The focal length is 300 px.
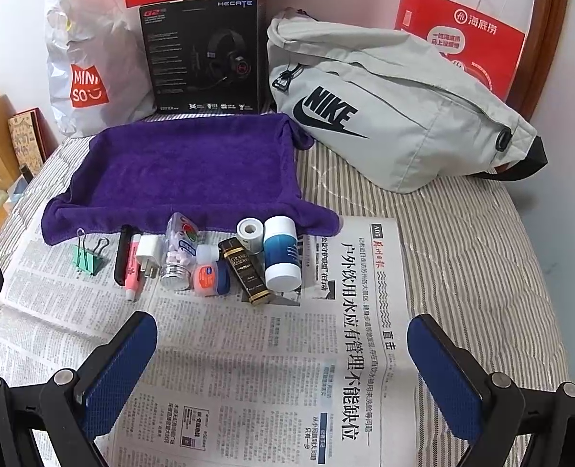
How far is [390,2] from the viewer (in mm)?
394

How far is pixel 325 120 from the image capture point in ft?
1.342

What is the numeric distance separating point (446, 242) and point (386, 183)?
118 millimetres

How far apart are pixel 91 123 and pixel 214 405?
53.9 cm

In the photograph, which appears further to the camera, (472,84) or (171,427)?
(472,84)

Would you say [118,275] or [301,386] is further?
[118,275]

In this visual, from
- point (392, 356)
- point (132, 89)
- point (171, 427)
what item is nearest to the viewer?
point (171, 427)

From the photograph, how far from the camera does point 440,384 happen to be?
0.251 feet

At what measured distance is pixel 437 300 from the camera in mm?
297

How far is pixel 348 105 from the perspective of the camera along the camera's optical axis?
0.368m

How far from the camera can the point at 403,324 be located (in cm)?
27.4

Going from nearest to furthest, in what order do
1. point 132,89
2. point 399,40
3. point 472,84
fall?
point 472,84 → point 399,40 → point 132,89

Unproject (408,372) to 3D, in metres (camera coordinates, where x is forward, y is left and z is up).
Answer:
(0.239, -0.115, -0.132)

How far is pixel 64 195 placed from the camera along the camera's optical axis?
0.329m

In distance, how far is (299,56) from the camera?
407mm

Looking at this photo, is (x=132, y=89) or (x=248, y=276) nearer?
(x=248, y=276)

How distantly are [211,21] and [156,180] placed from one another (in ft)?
0.909

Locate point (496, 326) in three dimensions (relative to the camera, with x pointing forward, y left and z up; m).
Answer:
(0.273, -0.249, -0.111)

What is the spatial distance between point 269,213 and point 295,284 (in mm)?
86

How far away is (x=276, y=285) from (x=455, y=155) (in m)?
0.267

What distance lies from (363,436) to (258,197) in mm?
300

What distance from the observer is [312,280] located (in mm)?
310

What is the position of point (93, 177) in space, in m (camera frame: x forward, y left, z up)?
(0.386, 0.306, 0.088)
